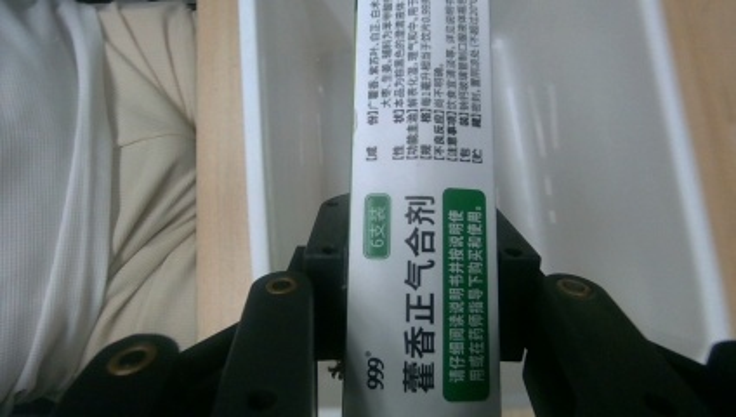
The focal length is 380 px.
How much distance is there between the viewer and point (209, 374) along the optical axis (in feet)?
0.217

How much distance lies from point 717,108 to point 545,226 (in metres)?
0.163

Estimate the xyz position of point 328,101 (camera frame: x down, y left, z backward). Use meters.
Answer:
(-0.082, 0.030, -0.292)

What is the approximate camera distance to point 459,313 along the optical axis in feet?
0.232

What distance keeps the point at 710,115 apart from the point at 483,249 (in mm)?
330

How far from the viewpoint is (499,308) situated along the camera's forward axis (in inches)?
3.12

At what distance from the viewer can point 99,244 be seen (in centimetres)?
30.1

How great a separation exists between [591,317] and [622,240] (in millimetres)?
250

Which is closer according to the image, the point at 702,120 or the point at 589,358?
the point at 589,358

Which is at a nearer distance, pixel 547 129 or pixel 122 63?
pixel 547 129

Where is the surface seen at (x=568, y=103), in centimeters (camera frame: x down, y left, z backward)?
(-8.1, -15.5, -28.9)

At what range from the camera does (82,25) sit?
34.9cm

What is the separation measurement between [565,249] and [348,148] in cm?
17.6

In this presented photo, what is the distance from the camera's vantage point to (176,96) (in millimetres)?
352

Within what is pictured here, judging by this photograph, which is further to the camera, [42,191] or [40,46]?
[40,46]

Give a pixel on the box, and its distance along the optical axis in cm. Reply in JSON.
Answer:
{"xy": [422, 131], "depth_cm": 7.5}

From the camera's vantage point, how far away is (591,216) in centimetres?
27.7

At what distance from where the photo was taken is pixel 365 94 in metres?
0.077
